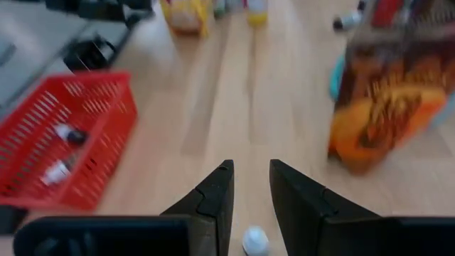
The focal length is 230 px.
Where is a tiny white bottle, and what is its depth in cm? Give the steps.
Position in the image: (255, 240)
Edges: (242, 241), (268, 241)
Size in the image = 268 - 242 = 26 px
Actual size: about 1.7 cm
Distance from the camera = focal length * actual size / size in the image = 230 * 1.7 / 26 = 15.0 cm
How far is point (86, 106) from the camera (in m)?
0.294
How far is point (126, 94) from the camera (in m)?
0.247
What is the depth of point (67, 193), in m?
0.176
